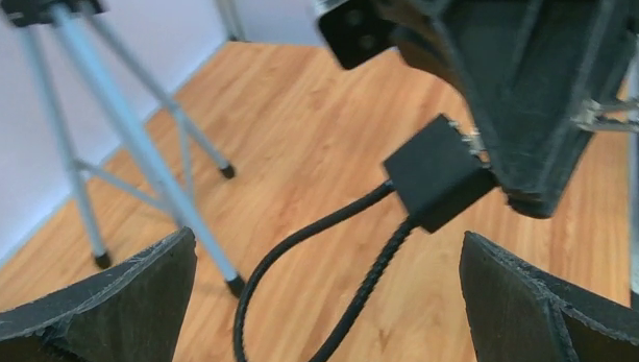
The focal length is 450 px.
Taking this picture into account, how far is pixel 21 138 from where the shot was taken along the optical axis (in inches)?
24.52

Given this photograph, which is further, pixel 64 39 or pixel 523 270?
pixel 64 39

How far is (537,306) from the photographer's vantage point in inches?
3.62

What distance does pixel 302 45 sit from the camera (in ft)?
2.81

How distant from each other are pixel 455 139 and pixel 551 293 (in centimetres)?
7.1

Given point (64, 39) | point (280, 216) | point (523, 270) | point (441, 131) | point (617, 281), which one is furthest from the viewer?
point (280, 216)

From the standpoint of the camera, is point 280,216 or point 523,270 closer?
point 523,270

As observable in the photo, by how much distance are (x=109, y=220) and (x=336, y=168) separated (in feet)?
1.03

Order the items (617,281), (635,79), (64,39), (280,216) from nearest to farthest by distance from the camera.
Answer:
1. (64,39)
2. (617,281)
3. (280,216)
4. (635,79)

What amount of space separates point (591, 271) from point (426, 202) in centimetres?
36.4

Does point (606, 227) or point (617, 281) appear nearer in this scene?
point (617, 281)

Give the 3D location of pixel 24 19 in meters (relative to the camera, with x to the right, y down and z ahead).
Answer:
(-0.220, -0.120, 0.341)

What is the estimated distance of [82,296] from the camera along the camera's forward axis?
0.09 metres

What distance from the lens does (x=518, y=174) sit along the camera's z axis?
0.13 metres

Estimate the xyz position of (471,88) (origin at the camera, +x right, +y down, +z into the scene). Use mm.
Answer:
(52, -31, 152)

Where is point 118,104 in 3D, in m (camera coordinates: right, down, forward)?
(-0.164, -0.062, 0.373)

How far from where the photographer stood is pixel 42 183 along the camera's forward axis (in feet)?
2.15

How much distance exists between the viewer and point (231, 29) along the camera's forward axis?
3.166ft

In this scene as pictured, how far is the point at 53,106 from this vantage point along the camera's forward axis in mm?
407

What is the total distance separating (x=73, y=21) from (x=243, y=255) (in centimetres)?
29.1

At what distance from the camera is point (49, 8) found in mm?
333

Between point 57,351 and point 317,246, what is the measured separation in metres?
0.44

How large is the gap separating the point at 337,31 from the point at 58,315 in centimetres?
20.0
